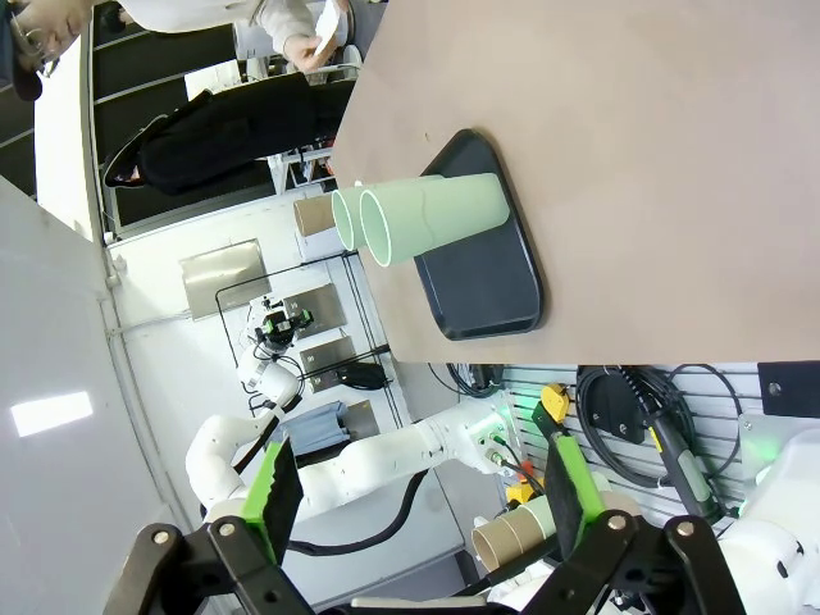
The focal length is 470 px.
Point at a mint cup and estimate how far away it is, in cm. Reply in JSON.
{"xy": [408, 218], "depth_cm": 47.0}
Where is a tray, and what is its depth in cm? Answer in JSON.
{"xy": [482, 285], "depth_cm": 65.0}
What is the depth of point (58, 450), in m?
1.991
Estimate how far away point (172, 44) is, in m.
3.789
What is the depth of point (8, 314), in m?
1.813
